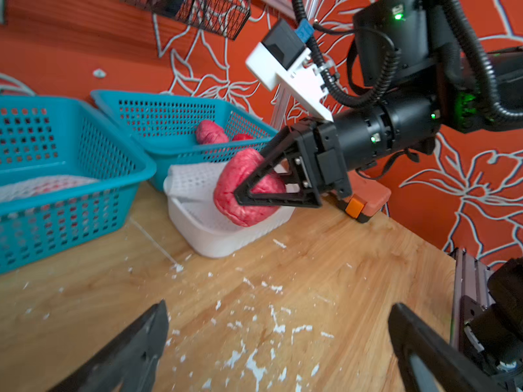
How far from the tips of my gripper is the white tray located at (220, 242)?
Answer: ~9.1 inches
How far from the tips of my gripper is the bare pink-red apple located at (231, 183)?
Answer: ~5.9 inches
